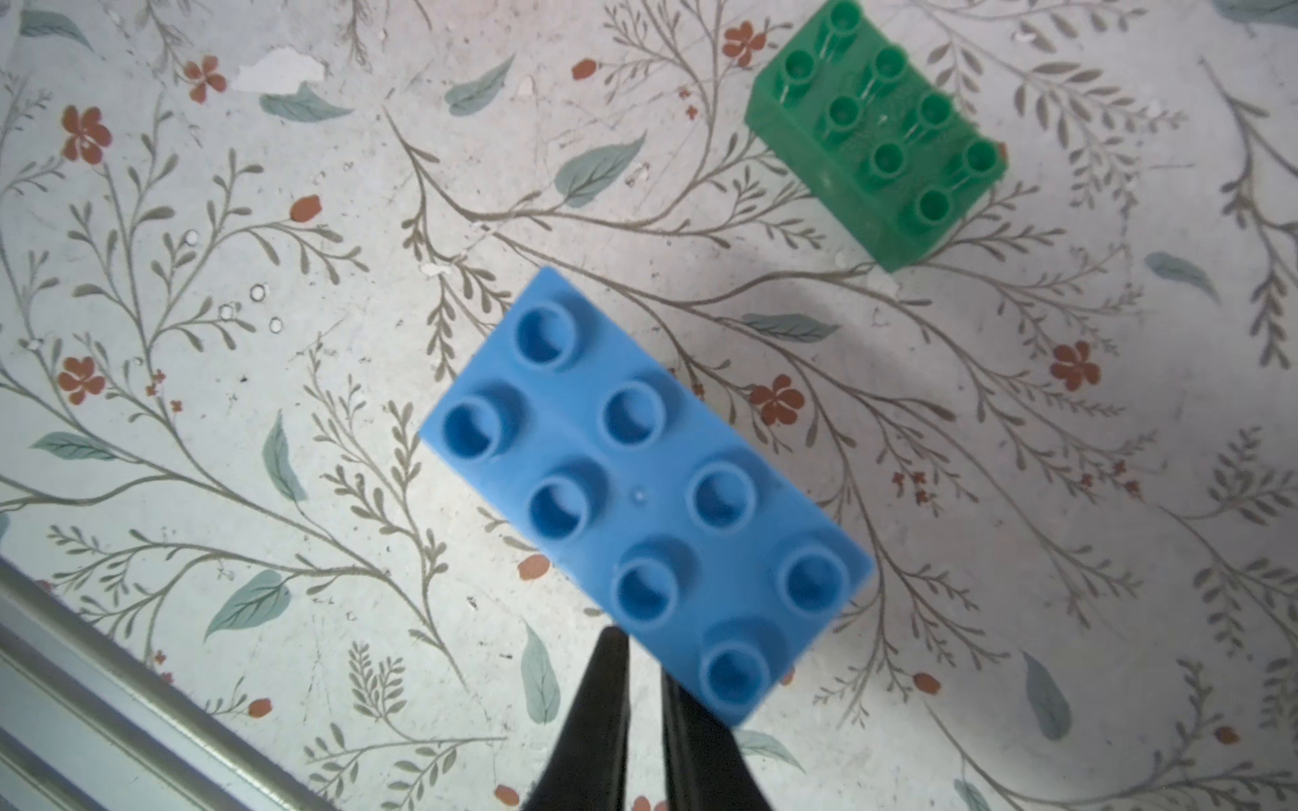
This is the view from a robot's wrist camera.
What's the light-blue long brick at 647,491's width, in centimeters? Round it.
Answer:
I'd say 3 cm.
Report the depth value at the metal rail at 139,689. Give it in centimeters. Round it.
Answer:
Its depth is about 16 cm.
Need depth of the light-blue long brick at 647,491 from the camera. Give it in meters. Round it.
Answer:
It's about 0.07 m away.
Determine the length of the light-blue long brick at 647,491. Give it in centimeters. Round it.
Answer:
It measures roughly 6 cm.
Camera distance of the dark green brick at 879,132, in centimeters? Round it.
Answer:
Close to 12 cm.
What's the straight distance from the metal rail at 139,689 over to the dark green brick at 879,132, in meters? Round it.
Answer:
Around 0.29 m, point to point.
